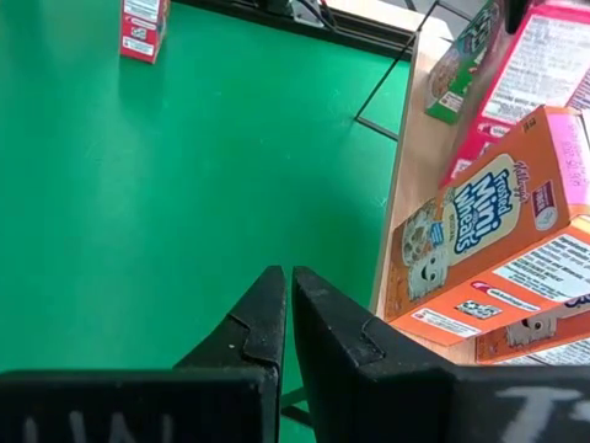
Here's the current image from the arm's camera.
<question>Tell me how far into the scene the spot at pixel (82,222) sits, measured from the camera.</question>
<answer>~35.0 centimeters</answer>
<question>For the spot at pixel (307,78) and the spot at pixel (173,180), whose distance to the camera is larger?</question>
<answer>the spot at pixel (307,78)</answer>
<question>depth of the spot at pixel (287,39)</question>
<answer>~61.7 centimeters</answer>
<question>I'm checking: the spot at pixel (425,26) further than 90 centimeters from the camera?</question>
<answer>no</answer>
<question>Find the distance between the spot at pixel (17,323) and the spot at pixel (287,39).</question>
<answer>~52.7 centimeters</answer>
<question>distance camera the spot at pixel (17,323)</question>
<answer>~29.0 centimeters</answer>
